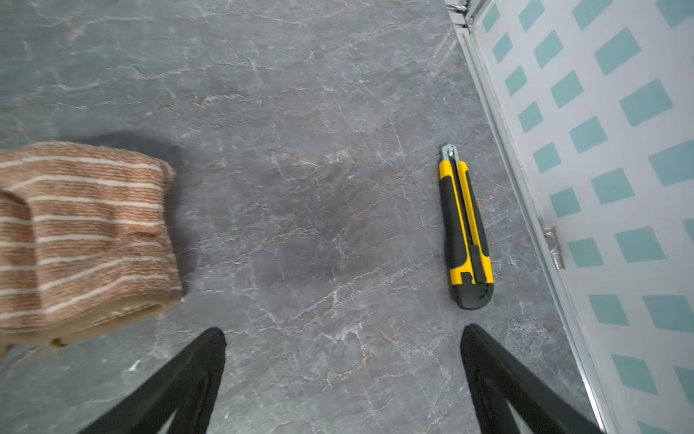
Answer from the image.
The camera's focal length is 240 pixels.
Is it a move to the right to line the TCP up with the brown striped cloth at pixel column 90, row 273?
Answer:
no
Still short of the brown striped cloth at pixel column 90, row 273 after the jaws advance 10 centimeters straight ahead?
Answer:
no
